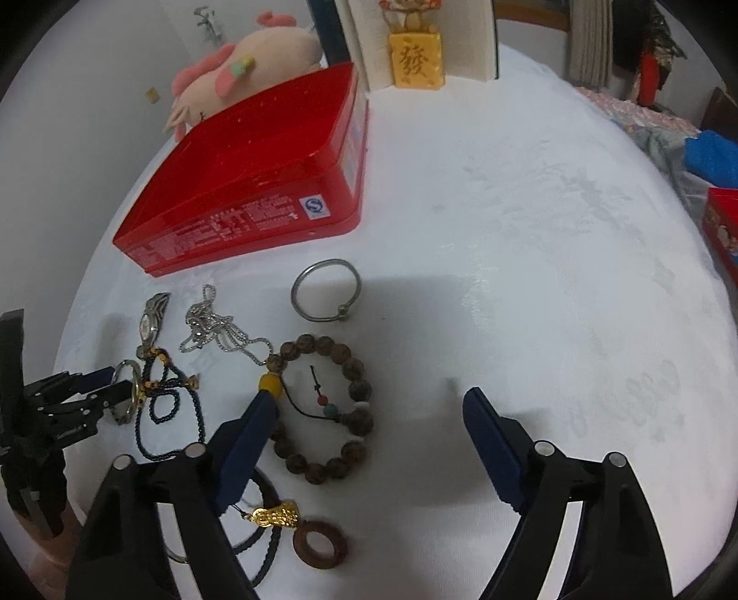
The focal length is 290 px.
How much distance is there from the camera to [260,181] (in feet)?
0.50

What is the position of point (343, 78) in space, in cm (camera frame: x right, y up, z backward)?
(-3.1, 26.7, -26.4)

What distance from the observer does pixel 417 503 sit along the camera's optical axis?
0.11m

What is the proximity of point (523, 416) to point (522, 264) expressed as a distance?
89 mm

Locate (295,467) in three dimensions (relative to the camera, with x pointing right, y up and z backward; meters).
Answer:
(-0.038, -0.085, -0.123)

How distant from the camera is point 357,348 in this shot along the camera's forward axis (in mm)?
154

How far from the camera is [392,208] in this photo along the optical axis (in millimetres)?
198

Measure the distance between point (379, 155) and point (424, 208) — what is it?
87 mm

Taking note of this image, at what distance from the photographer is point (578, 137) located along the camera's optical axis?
0.666 ft

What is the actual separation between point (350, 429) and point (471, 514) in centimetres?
7.4

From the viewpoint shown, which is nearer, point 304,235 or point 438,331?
point 438,331

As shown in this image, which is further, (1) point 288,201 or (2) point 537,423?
(1) point 288,201

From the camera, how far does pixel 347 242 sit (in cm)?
19.3

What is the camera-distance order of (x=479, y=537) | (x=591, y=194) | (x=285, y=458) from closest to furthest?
(x=479, y=537)
(x=285, y=458)
(x=591, y=194)

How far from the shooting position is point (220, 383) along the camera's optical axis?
16.5 cm

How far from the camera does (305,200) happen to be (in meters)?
0.17

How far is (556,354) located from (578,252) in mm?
75

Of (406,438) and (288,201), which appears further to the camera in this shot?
(288,201)

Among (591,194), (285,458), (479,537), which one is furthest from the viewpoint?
(591,194)

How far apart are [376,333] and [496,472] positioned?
98mm

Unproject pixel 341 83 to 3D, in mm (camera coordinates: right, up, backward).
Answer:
(-33, 264, -271)

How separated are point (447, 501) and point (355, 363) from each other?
3.33 inches

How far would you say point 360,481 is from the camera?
0.12 meters
